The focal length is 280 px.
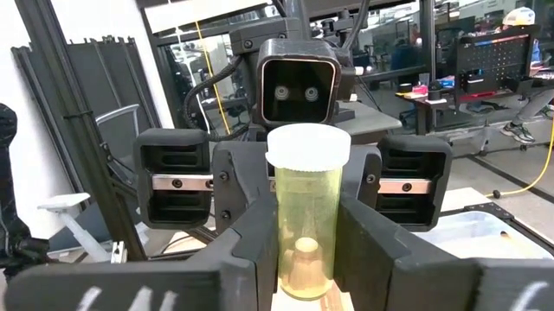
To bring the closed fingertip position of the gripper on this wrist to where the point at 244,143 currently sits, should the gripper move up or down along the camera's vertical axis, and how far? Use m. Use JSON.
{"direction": "up", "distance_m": 0.025}

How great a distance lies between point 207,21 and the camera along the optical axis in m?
3.270

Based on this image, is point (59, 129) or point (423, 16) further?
point (423, 16)

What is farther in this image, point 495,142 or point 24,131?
point 495,142

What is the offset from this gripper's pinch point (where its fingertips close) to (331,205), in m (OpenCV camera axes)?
(0.006, -0.002, -0.016)

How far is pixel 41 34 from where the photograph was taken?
41.4 centimetres

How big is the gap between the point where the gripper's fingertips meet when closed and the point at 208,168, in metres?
0.084

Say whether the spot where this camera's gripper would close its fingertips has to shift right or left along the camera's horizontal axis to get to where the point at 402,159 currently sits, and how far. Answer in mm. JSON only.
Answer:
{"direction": "right", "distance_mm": 63}

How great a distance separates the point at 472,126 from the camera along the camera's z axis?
3164 mm

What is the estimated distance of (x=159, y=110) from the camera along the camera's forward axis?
317.3 centimetres

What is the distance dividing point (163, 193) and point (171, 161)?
0.022 meters

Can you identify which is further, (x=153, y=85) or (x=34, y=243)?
(x=153, y=85)

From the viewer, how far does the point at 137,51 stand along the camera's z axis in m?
3.018

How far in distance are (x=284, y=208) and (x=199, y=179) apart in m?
0.088

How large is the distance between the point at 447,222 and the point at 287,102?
0.462 meters

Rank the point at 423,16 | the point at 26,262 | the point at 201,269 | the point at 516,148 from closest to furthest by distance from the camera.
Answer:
the point at 201,269
the point at 26,262
the point at 516,148
the point at 423,16

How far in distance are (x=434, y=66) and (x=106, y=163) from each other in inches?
139.40

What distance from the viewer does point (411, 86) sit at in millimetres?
2407

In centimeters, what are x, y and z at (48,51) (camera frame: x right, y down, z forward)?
(-35.6, -15.7, 42.0)

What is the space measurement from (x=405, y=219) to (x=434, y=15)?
3707 mm

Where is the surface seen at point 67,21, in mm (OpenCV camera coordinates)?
(-1904, -1183, 2448)

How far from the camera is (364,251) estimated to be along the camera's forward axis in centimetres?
7.3

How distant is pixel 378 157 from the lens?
0.489ft

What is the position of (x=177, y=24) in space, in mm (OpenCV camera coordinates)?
(-1215, -1517, 3234)

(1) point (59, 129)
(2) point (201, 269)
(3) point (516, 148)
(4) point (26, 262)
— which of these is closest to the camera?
(2) point (201, 269)

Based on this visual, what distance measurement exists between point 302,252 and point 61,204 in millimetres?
1463

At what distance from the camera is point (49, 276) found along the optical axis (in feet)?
0.114
